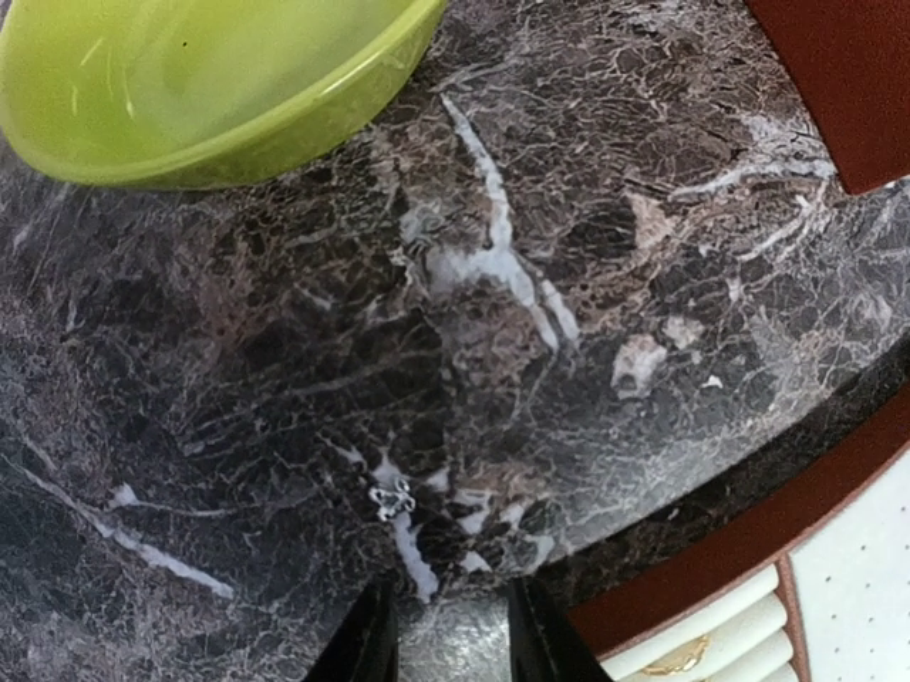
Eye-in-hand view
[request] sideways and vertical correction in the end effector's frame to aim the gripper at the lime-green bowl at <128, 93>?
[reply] left: 0.087 m; up: 0.107 m
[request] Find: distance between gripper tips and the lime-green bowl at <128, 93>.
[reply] 0.149 m
